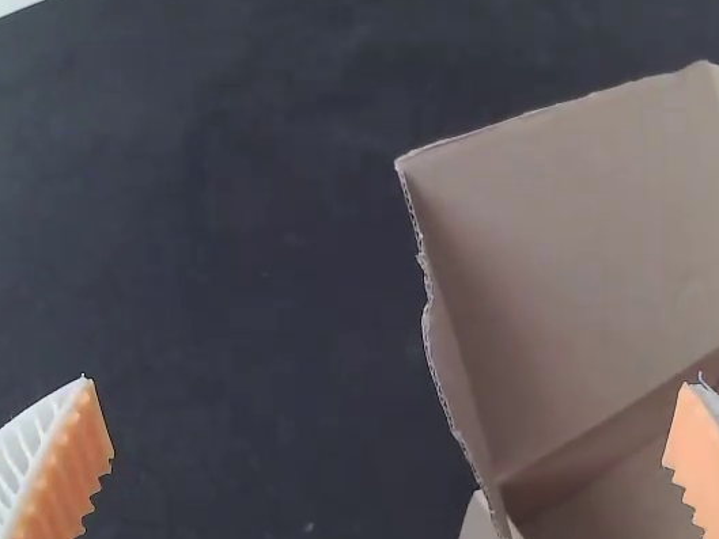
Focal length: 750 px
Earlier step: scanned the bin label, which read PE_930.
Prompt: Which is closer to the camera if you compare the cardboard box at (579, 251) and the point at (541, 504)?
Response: The cardboard box at (579, 251)

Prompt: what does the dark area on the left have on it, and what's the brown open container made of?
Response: mostly bare; corrugated cardboard

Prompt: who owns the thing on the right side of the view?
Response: I can't tell who owns it from a photo.

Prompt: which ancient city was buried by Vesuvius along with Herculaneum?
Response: Pompeii

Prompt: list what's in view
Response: An open cardboard box, a dark surface, and two orange and white ribbed gripper fingers.

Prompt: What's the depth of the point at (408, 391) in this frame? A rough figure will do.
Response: ~403 mm

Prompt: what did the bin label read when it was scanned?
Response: The bin label read PE_930.

